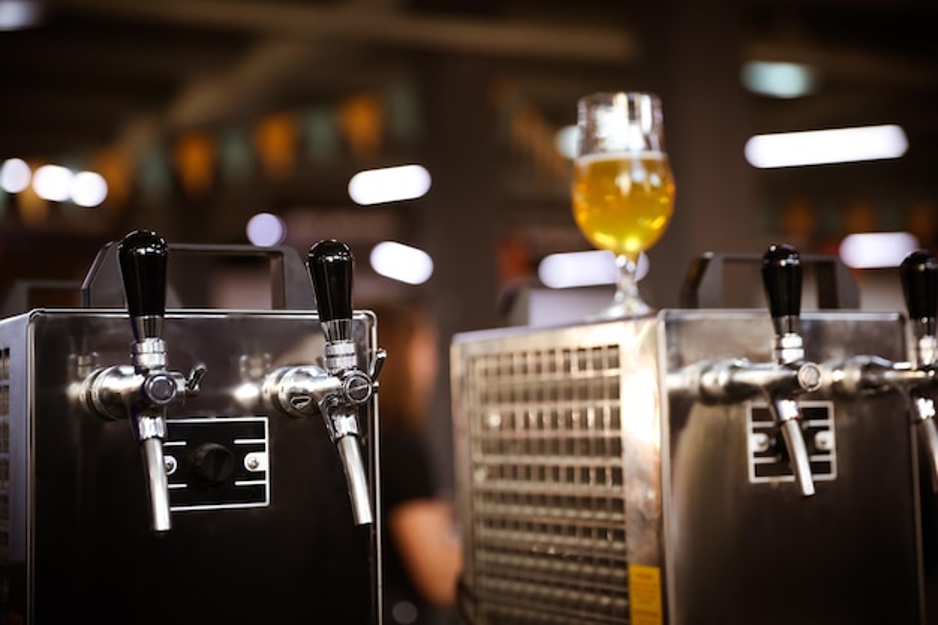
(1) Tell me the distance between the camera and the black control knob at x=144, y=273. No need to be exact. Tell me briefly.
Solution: Close to 4 ft.
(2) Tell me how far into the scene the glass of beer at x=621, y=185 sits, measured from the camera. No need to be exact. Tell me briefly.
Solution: Approximately 5 ft.
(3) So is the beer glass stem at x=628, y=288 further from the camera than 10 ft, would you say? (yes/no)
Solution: No
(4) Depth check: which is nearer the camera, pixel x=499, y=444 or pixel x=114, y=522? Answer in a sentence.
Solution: Pretty sure it's pixel x=114, y=522.
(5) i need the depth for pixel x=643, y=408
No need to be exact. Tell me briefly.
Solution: Somewhere near 5 ft.
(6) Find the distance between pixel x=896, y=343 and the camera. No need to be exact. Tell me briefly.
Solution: 5 ft from the camera.
